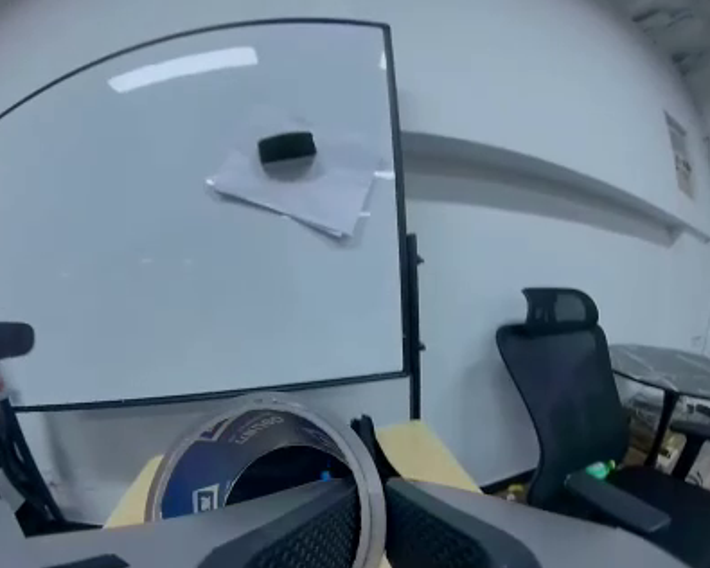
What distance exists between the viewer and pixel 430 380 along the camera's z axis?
892 mm

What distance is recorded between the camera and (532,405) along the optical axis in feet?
2.04

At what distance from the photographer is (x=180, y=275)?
1.682 ft

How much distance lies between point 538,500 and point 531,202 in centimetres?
105.0

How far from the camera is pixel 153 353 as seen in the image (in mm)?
504

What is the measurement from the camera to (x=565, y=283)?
971 mm

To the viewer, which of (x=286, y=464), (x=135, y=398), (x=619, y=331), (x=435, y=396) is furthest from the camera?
(x=619, y=331)

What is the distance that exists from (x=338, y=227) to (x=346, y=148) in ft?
0.55

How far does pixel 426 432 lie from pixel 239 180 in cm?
62.1

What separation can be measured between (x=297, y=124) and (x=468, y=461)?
1.28m

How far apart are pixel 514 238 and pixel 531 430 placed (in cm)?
86.2

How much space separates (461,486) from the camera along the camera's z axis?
0.31 metres

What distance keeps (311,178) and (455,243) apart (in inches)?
21.85

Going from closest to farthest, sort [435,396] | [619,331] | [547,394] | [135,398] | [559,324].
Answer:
[135,398] → [547,394] → [559,324] → [435,396] → [619,331]

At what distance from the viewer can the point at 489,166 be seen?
2.907 feet

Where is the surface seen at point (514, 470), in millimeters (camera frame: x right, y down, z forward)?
(759, 859, 955)

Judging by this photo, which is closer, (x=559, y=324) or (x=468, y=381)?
(x=559, y=324)

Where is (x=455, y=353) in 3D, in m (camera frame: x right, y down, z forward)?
(0.360, 0.240, 0.903)

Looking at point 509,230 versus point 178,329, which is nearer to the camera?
point 178,329

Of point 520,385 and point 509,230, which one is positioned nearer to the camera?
point 520,385

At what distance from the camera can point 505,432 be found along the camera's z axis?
0.94 meters

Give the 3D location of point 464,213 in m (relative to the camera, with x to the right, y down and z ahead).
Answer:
(0.371, -0.255, 0.901)

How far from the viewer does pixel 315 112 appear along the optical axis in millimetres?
545
